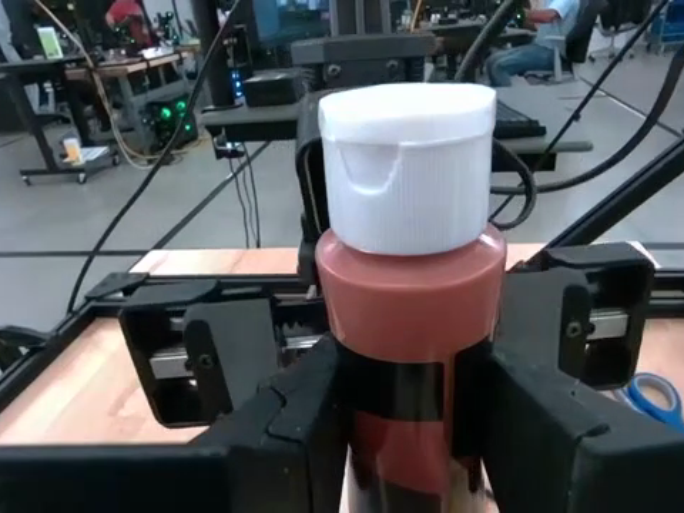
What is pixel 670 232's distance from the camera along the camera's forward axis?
227.8 cm

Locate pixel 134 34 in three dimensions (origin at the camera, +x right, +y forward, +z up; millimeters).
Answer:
(-1809, 4117, 1937)

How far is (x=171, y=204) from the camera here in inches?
129.94

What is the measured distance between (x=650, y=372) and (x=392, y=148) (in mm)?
515

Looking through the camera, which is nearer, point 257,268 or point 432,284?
point 432,284

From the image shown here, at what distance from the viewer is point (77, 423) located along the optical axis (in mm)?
467

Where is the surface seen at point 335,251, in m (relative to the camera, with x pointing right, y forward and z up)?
(-0.001, 0.083, 0.001)

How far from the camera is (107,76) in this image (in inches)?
155.96

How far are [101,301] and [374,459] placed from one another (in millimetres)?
655

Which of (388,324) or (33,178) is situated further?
(33,178)

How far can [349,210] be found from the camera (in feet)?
0.252

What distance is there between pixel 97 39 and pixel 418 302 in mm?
4811

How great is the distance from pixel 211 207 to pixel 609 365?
324.8 cm

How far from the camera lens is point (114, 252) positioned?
8.811ft

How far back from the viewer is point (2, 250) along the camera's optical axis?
2.925 m

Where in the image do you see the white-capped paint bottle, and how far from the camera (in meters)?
(409, 257), 0.078 meters

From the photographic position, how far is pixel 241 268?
73.8cm
